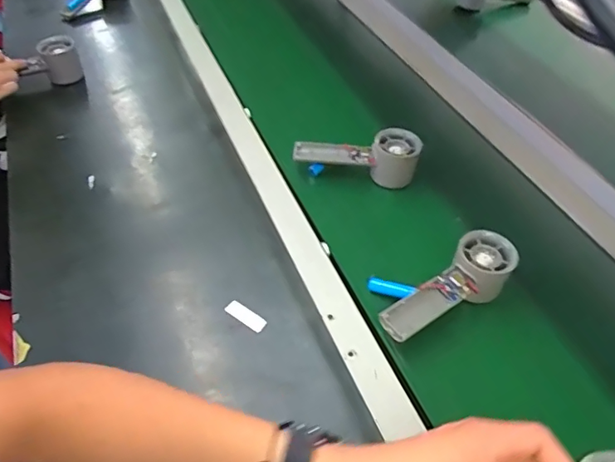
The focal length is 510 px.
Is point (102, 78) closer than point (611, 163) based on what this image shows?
Yes

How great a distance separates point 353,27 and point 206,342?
144.3 cm

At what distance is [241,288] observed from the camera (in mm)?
550

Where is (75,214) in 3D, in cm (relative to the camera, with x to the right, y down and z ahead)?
(-31.6, -2.2, 67.9)

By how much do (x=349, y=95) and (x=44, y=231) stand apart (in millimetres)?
1405

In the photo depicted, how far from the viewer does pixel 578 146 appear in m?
1.086

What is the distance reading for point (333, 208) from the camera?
2.264 feet

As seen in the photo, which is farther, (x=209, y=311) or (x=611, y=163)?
(x=611, y=163)

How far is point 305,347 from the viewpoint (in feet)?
1.628

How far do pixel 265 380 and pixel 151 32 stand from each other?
0.693 metres

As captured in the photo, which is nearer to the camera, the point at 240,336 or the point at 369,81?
the point at 240,336

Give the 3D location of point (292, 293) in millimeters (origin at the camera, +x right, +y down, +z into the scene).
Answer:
(-16, 67, 538)

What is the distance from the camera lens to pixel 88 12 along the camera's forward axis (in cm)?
94.9

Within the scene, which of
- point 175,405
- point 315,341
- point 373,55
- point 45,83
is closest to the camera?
point 175,405

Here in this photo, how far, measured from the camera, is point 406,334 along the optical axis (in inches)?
19.33

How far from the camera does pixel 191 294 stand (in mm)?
544

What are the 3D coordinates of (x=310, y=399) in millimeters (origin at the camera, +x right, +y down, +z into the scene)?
(3, 157, 470)

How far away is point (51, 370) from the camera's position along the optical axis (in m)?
0.384

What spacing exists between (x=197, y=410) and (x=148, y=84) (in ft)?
1.926

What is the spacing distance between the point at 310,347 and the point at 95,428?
0.698 feet

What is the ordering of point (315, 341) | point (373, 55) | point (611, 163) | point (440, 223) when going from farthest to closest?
point (373, 55)
point (611, 163)
point (440, 223)
point (315, 341)

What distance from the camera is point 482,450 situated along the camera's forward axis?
0.323m

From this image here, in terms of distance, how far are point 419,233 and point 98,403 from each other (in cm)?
42.7
